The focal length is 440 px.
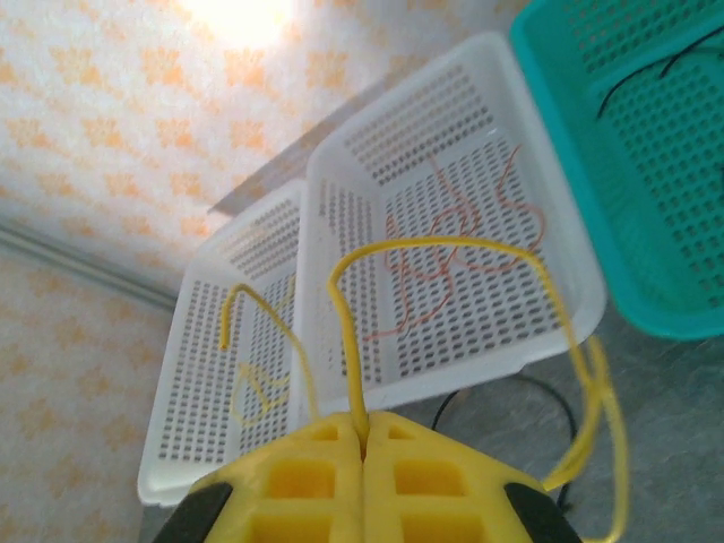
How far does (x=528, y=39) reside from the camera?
0.41 meters

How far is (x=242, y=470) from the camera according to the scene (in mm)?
68

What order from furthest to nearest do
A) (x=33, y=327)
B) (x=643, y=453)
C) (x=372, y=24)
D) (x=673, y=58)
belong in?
1. (x=33, y=327)
2. (x=372, y=24)
3. (x=673, y=58)
4. (x=643, y=453)

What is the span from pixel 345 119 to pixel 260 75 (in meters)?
0.12

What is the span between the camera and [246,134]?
1.919 ft

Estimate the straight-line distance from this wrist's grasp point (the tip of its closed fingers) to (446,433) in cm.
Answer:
33.7

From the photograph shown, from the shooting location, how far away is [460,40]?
489 mm

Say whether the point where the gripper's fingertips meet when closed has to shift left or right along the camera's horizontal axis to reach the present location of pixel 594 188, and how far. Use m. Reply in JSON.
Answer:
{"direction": "right", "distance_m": 0.155}

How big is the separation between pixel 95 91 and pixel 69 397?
1.562ft

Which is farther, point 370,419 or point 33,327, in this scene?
point 33,327

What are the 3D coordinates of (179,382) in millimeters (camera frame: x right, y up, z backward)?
(-242, -148, -568)

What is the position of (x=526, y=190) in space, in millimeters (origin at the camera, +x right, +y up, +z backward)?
(162, 78, -448)

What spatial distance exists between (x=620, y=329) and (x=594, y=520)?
14.0 centimetres

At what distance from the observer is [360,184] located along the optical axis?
0.58 metres

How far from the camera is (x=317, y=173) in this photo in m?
0.54

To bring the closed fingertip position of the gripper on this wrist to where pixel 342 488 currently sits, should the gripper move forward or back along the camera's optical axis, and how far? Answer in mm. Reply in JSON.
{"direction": "back", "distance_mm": 30}

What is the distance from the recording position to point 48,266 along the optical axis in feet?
2.44

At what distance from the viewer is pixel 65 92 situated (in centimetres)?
52.5

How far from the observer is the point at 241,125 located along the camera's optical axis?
1.879ft

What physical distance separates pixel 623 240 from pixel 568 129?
0.10m

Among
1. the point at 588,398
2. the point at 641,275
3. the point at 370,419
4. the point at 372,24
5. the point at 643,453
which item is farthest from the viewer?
the point at 372,24

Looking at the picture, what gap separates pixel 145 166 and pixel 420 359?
473 millimetres

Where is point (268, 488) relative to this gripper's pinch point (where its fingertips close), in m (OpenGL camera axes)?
(-0.015, 0.002, 0.026)

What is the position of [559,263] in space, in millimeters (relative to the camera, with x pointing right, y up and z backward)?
(172, 4, -392)

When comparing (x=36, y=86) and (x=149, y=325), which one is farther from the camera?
(x=149, y=325)

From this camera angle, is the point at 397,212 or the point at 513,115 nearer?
the point at 513,115

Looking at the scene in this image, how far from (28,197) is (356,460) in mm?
796
